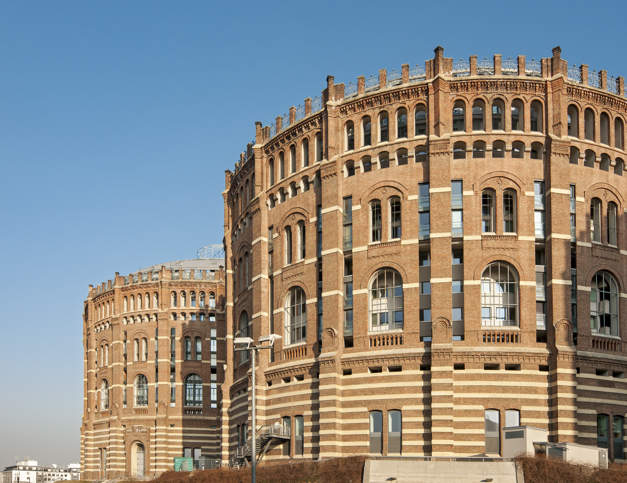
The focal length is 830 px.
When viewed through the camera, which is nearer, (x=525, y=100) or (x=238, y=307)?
(x=525, y=100)

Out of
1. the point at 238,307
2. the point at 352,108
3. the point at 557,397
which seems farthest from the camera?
the point at 238,307

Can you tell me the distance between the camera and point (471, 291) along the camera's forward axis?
5678 centimetres

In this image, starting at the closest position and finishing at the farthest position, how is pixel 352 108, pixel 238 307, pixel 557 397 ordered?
pixel 557 397
pixel 352 108
pixel 238 307

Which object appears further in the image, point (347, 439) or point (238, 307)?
point (238, 307)

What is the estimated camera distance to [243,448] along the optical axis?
212ft

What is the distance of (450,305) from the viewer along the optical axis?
5631 centimetres

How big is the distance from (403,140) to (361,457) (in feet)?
75.7

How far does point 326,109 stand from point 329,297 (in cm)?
1479

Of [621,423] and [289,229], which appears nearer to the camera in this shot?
[621,423]

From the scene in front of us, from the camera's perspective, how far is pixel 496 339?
2210 inches

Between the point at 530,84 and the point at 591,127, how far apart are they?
592 cm

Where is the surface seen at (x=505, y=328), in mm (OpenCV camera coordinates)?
(13050, 5906, 56281)

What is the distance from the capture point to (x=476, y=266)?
57094 millimetres

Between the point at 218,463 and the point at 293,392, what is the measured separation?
20.1m

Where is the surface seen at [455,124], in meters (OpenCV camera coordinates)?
(10.52, -8.66, 61.34)

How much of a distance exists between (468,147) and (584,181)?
877 centimetres

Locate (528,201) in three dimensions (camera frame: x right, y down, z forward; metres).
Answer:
(15.12, -2.81, 58.22)

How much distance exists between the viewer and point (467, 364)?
182 feet

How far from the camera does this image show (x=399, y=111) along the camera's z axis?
61.7 meters

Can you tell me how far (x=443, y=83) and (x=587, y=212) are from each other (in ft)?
45.2

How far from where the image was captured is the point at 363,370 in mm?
58031

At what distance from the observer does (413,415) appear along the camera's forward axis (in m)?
55.3
